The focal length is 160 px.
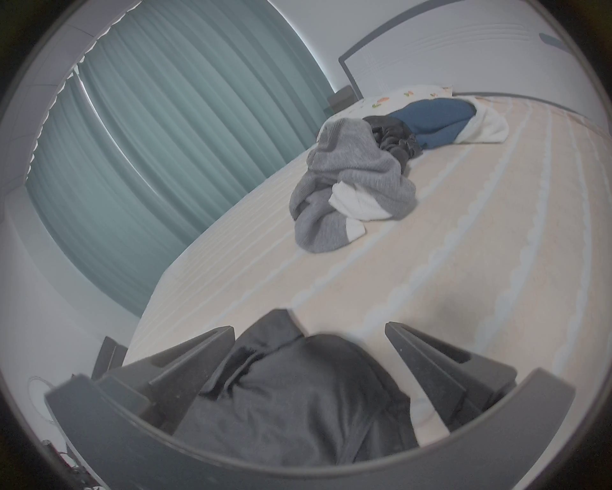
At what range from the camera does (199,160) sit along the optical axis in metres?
1.054

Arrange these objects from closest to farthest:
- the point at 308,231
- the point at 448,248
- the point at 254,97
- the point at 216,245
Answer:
the point at 448,248
the point at 308,231
the point at 216,245
the point at 254,97

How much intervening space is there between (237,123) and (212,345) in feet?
4.701

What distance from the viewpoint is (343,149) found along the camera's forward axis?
224 millimetres

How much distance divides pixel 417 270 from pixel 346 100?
1397 millimetres

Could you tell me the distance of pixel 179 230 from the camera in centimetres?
124.4

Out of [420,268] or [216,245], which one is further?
[216,245]

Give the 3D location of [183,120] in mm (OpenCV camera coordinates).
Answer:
(-909, -930, 862)

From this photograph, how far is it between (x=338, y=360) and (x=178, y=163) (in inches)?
60.34

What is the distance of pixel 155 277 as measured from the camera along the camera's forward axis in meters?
1.348

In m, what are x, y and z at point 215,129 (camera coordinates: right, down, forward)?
(-0.675, -0.869, 0.983)

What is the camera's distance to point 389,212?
0.188 meters

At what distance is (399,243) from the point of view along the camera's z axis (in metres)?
0.172

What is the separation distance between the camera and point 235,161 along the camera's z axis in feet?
3.780

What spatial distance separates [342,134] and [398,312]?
25.3 centimetres

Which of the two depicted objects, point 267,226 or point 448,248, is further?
point 267,226

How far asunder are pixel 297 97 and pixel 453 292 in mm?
1590

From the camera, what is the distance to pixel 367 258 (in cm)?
18.3

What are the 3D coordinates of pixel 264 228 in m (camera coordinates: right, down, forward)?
(-0.106, -0.044, 0.414)

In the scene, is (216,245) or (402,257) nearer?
(402,257)

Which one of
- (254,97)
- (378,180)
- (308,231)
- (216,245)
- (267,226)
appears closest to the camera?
(378,180)

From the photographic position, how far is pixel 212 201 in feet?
4.053

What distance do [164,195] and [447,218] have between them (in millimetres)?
1653
